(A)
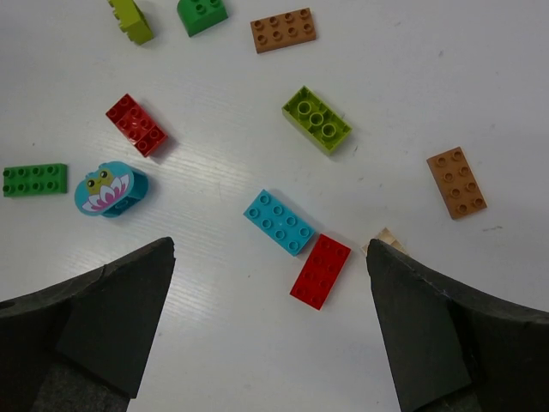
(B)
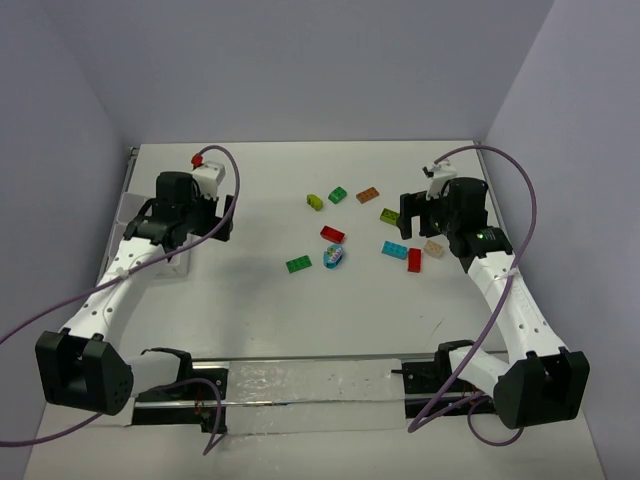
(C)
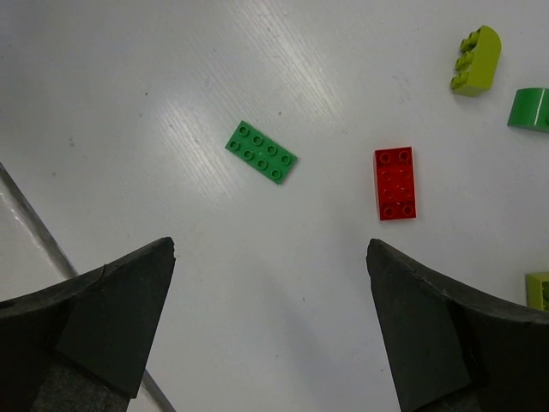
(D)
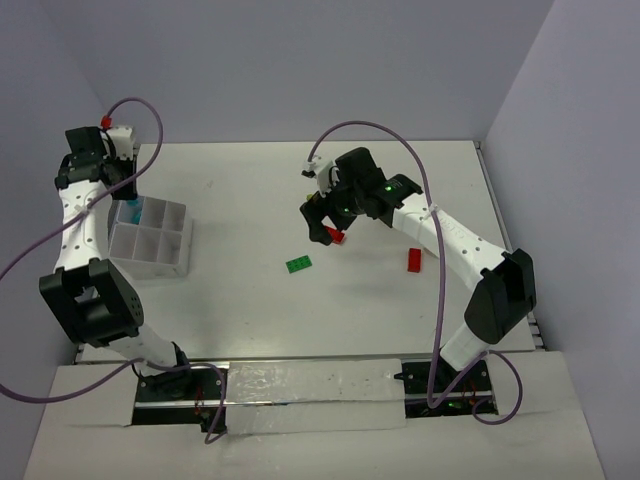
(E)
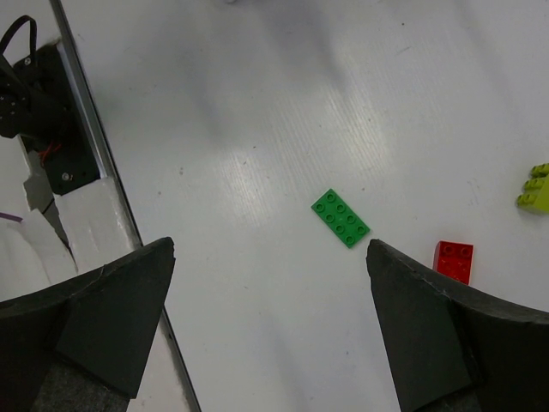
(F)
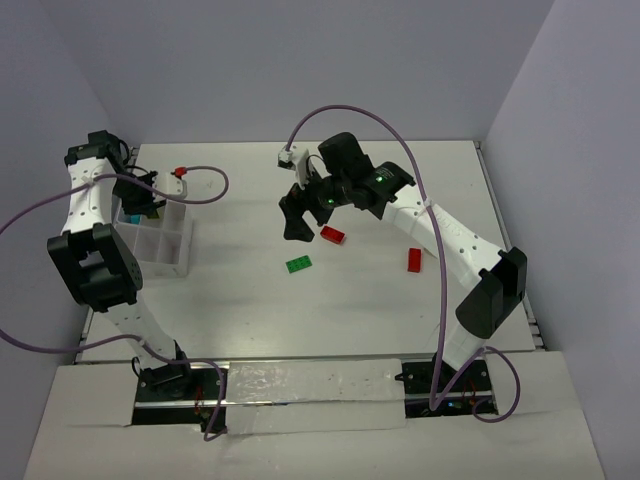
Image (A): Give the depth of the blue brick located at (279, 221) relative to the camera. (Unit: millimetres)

315

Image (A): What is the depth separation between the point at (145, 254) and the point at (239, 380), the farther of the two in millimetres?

201

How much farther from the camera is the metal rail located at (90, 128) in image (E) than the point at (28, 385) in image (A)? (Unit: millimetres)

377

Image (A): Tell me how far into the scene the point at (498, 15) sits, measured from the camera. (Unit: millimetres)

338

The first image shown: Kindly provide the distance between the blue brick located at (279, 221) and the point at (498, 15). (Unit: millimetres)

305

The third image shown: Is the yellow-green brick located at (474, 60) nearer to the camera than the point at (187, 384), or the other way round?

yellow-green brick located at (474, 60)

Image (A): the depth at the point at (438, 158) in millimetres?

317

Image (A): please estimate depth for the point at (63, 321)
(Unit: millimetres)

76

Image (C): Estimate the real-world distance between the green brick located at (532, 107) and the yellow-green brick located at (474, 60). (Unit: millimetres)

66

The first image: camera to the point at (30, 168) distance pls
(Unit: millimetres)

349

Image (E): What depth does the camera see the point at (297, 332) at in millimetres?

388

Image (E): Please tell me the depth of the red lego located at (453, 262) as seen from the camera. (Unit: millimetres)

341

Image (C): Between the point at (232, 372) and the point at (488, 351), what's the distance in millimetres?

346

